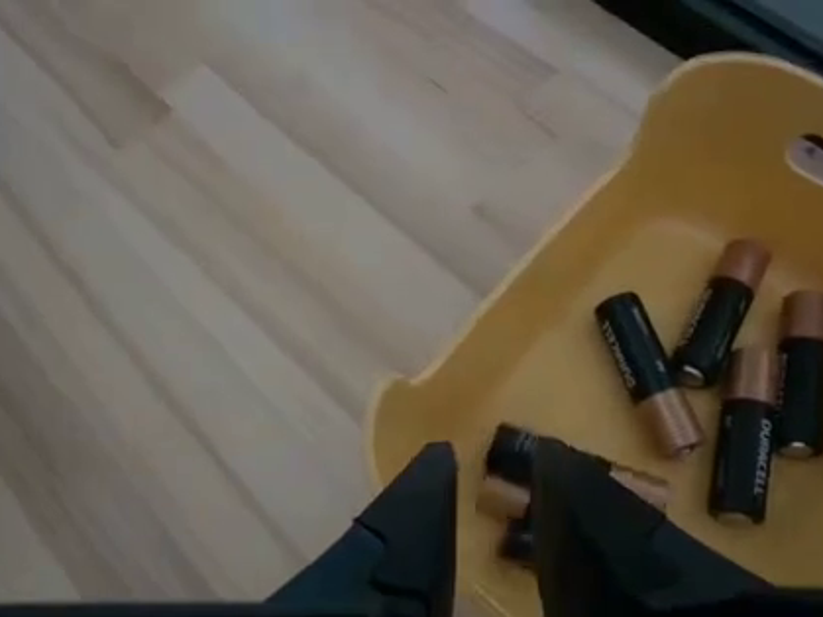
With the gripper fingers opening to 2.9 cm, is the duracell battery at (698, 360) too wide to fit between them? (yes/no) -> no
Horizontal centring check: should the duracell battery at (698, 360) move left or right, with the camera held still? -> left
